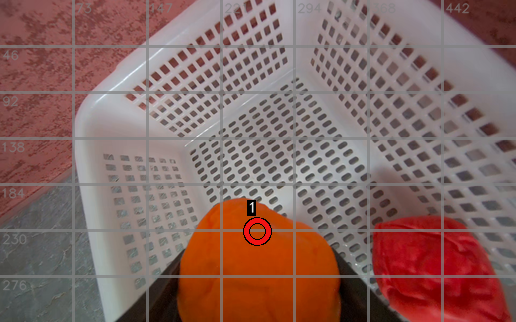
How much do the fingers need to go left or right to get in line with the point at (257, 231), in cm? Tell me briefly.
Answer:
My estimate is 0.2 centimeters to the right.
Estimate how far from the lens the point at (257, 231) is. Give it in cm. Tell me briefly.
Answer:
About 7.1 centimeters.
